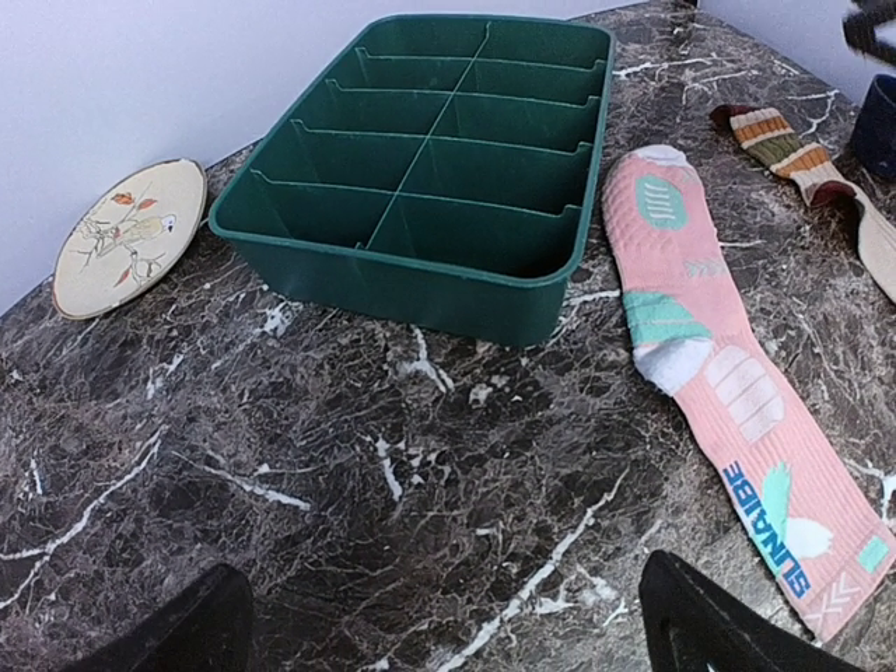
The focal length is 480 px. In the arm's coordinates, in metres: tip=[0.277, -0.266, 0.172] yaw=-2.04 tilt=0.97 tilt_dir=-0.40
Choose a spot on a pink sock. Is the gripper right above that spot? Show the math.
Pink sock: at (819, 538)
Where the gripper would land: (481, 598)
Gap right in the image ~ 0.203 m
Gap up in the image ~ 0.001 m
Image right, in the arm's axes = (cos(yaw), sin(yaw)) = (cos(-2.04), sin(-2.04)) = (-0.452, -0.892)
Image up, in the arm's axes = (-sin(yaw), cos(yaw)) = (0.892, -0.452)
Move = gap right * image right + gap up * image up = 0.203 * (-0.452, -0.892) + 0.001 * (0.892, -0.452) = (-0.091, -0.182) m
New position = tip + move = (0.277, -0.266) + (-0.091, -0.182) = (0.186, -0.448) m
Distance to move = sqrt((-0.091)**2 + (-0.182)**2) = 0.203 m
Lined up (within 0.02 m)? 0.203 >= 0.02, so no
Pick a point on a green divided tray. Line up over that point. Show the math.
Green divided tray: at (417, 192)
Where the gripper would land: (481, 598)
Gap right in the image ~ -0.026 m
Gap up in the image ~ 0.244 m
Image right, in the arm's axes = (cos(yaw), sin(yaw)) = (cos(-2.04), sin(-2.04)) = (-0.452, -0.892)
Image up, in the arm's axes = (-sin(yaw), cos(yaw)) = (0.892, -0.452)
Move = gap right * image right + gap up * image up = -0.026 * (-0.452, -0.892) + 0.244 * (0.892, -0.452) = (0.229, -0.087) m
New position = tip + move = (0.277, -0.266) + (0.229, -0.087) = (0.506, -0.353) m
Distance to move = sqrt(0.229**2 + (-0.087)**2) = 0.245 m
Lined up before the move (within 0.02 m)? 0.245 >= 0.02, so no
